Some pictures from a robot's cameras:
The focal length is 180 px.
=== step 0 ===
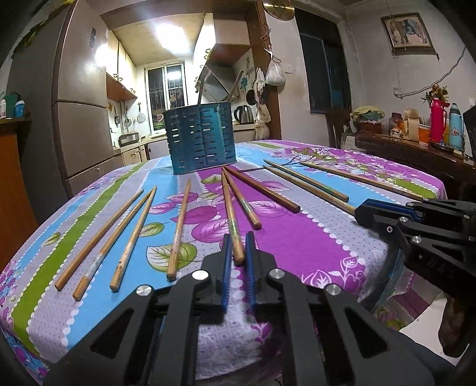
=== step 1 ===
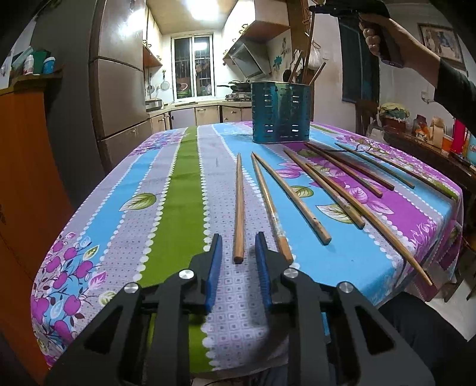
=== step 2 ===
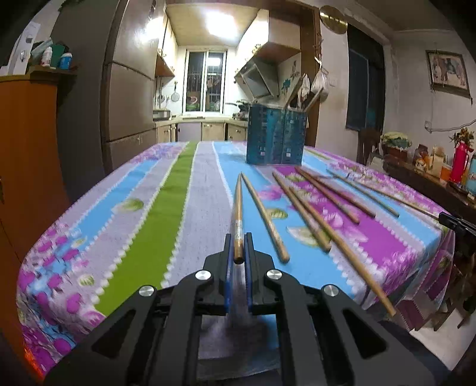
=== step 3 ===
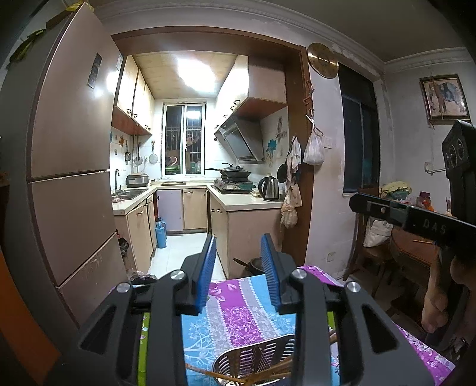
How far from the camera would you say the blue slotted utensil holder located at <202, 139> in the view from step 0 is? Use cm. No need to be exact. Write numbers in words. Thirty-five centimetres
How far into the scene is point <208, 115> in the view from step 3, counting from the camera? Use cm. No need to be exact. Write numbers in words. Three hundred six centimetres
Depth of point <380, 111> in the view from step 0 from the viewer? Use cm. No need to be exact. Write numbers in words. One hundred forty centimetres
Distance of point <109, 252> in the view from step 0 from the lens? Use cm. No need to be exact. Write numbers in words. Thirteen centimetres
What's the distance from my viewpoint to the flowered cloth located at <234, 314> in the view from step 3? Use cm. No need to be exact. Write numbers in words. Forty-one centimetres
